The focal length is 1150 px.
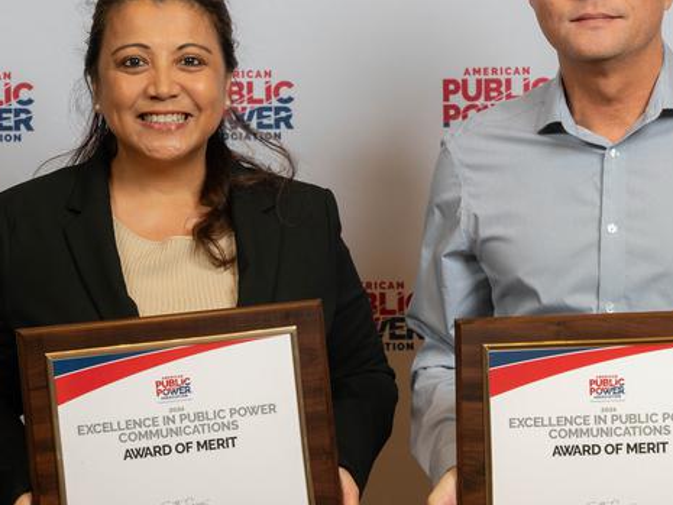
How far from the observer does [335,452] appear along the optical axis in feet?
4.66

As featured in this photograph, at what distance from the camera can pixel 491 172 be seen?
65.0 inches

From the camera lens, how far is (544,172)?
1.59 meters

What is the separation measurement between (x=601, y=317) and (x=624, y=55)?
414 mm

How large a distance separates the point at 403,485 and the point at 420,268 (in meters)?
1.00

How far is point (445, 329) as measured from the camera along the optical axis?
169 centimetres

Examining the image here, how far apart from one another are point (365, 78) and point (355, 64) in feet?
0.13

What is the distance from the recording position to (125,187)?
1660 mm

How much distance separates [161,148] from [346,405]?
44 centimetres

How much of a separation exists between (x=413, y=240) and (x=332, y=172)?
9.3 inches

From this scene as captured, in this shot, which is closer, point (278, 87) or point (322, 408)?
point (322, 408)

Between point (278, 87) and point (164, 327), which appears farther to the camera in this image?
point (278, 87)

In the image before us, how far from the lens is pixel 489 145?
1669mm

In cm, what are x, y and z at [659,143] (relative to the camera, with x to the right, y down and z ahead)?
(44, -15, 155)

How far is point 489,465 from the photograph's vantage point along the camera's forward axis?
1.34 m

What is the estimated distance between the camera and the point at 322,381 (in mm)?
1410

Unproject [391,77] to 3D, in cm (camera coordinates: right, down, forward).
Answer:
(12, -39, 253)

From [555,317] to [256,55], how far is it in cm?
140

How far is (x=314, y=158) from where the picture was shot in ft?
8.42

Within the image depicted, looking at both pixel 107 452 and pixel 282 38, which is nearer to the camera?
pixel 107 452

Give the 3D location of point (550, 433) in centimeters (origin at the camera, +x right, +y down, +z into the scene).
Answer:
(25, 21, 134)
